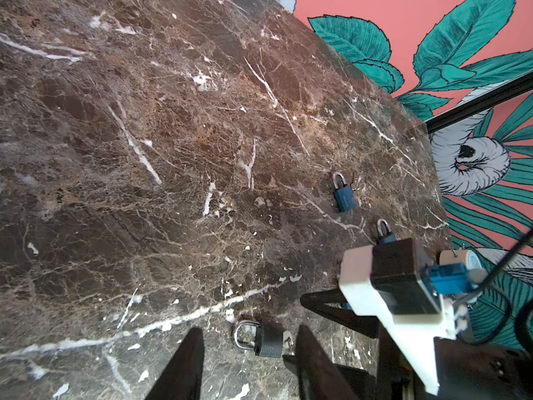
### If the gripper's shell got scuffed by the padlock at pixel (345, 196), which side, left or right in the camera's view, would the scuff most likely be on?
right

### Splitting the photo into two halves along a vertical line through the gripper, is the padlock missing from the right or left part?
left

